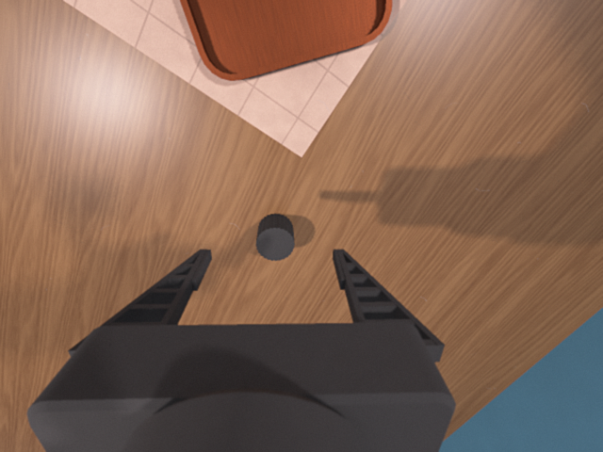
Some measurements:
[request] In gripper terms, how much left/right and up/down until the tool tip points at pixel [461, 155] (metres)?
[reply] 0.172 meters to the right, 0.032 meters up.
[request] Along the approach vector, what's the offset from the TCP to the cap (metres)?
[reply] 0.086 meters.
[request] Which way, up or down in the wrist camera picture, should the jaws move so they point straight at pixel [451, 378]?
[reply] Down.
